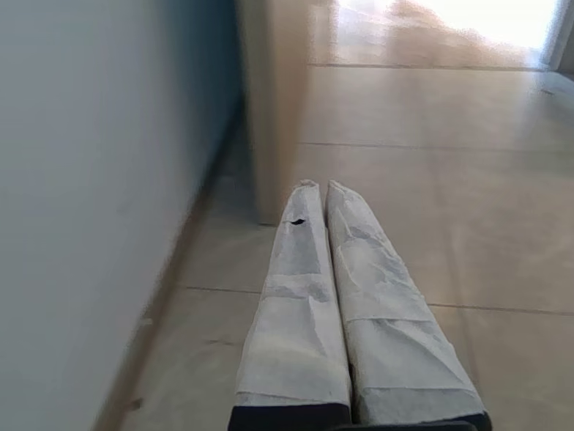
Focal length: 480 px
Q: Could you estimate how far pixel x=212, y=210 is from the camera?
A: Maybe 122.5 centimetres.
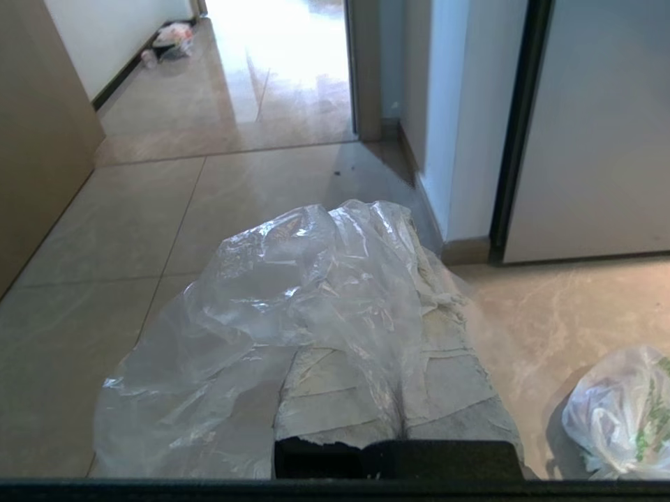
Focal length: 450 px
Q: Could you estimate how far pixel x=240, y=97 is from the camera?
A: Maybe 197.4 centimetres.
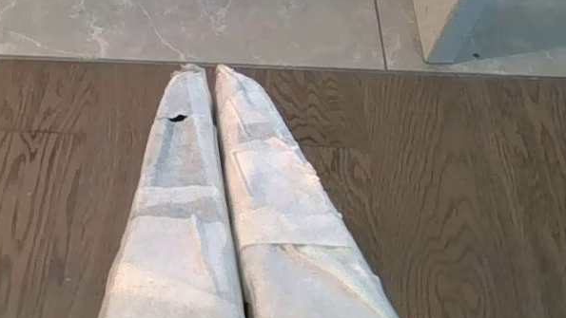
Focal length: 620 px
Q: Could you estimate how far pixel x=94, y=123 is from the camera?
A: Maybe 84.3 centimetres.
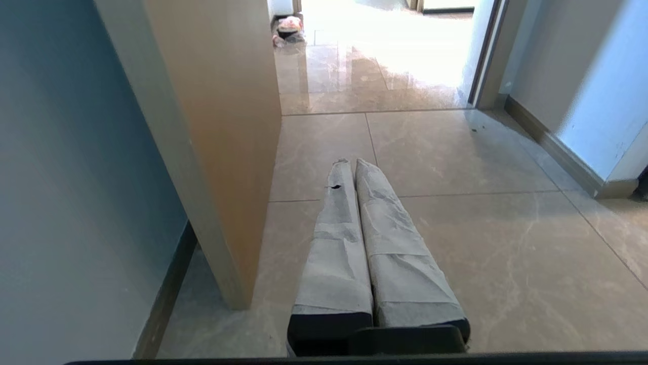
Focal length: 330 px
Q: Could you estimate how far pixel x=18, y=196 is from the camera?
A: Maybe 44.1 centimetres.
